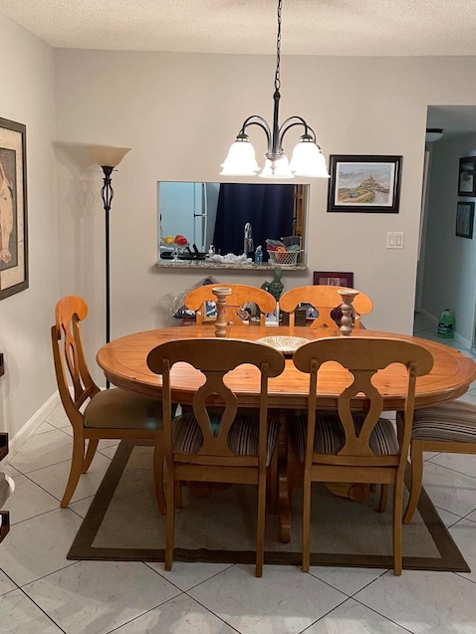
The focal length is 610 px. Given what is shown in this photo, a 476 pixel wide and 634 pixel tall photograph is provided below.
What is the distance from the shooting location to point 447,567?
2.49 meters

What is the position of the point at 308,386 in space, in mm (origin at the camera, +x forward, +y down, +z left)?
(2462, 277, -280)

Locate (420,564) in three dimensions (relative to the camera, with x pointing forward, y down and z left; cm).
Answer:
(250, 99, -73)

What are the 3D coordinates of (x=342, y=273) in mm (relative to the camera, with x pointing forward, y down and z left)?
(4136, -299, -705)

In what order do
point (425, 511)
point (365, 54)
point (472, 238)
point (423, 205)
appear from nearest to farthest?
point (425, 511) < point (365, 54) < point (472, 238) < point (423, 205)

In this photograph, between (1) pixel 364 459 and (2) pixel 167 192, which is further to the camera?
(2) pixel 167 192

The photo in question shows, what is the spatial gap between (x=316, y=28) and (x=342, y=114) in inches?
31.9

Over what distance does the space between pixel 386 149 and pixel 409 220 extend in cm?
49

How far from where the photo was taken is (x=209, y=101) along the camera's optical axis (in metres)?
3.93

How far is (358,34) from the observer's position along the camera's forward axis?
3.32 metres

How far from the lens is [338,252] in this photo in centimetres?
412

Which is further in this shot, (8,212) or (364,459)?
(8,212)

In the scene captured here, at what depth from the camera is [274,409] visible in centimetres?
262

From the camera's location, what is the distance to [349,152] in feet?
13.1

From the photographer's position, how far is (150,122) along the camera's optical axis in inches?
155

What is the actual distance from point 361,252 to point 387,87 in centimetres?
109

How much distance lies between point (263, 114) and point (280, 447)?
7.34 ft

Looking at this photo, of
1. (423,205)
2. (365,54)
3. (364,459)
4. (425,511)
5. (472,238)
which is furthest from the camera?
(423,205)

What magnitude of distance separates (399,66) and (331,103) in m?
0.49

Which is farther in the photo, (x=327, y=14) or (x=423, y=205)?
(x=423, y=205)

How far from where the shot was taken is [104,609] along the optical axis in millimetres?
2204

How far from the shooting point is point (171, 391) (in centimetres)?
238

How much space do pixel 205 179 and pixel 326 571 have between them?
2.54m
